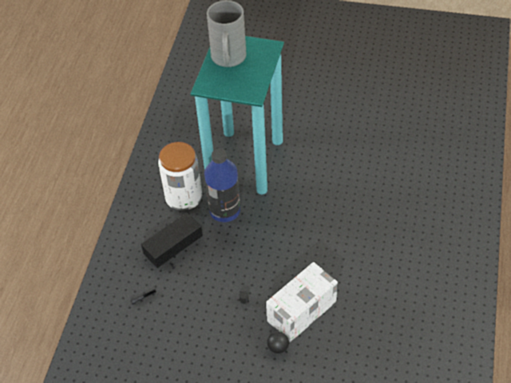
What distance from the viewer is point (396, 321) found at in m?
1.753

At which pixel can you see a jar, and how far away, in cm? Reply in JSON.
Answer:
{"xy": [180, 175], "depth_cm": 184.2}

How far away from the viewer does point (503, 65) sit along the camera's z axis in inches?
85.91

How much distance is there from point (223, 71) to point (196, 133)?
32.5 cm

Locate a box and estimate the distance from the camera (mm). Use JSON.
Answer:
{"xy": [302, 301], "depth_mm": 1702}

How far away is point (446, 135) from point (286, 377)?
717 millimetres

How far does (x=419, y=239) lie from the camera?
1871mm

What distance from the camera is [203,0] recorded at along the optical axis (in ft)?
7.794

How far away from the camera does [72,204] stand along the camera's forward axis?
2.918 meters

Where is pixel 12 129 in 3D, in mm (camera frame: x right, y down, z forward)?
(-863, -220, 3136)

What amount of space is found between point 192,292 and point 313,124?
52.9cm

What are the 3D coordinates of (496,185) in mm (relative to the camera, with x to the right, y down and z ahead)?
(532, -13, 1952)

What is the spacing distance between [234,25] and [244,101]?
148mm

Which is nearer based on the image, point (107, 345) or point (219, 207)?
point (107, 345)

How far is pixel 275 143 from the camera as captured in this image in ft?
6.712

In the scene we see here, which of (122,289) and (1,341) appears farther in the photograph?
(1,341)

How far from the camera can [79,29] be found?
3449mm

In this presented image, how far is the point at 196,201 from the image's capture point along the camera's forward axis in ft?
6.345
